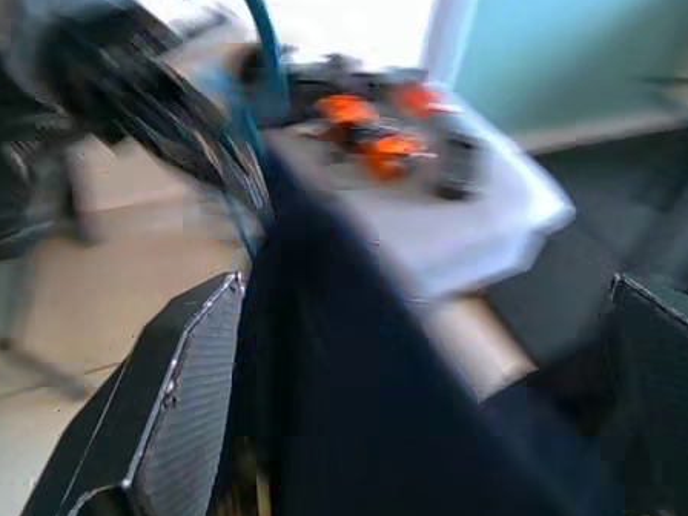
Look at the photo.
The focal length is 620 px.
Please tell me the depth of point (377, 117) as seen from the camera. 107.6 centimetres
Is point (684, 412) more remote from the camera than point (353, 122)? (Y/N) N
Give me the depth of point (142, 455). 7.2 centimetres
